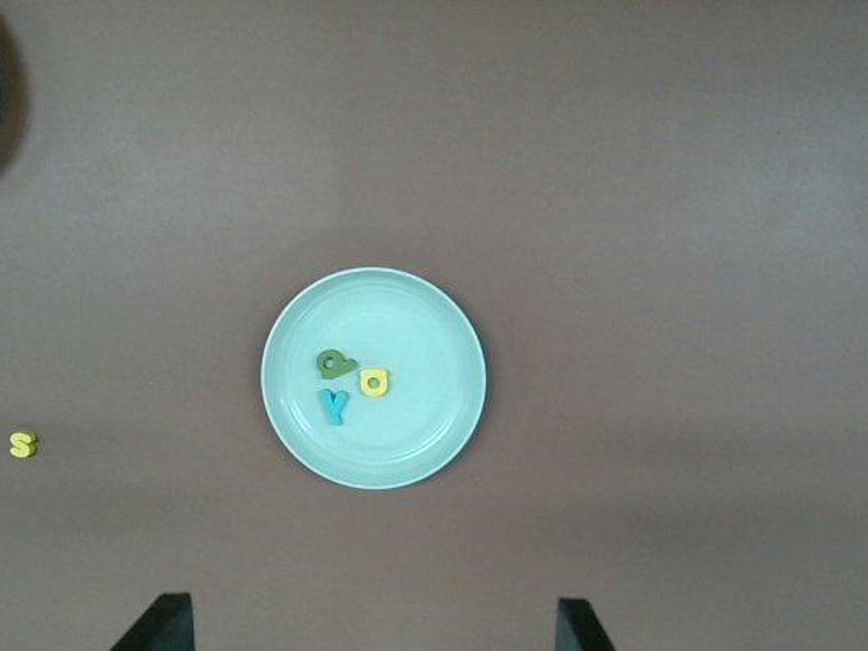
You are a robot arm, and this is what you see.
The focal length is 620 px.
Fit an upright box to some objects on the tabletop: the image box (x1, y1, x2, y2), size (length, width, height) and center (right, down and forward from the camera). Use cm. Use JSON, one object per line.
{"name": "turquoise plate", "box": [261, 267, 486, 489], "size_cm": [19.5, 19.5, 2.0], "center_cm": [-5.4, 4.9, 56.0]}

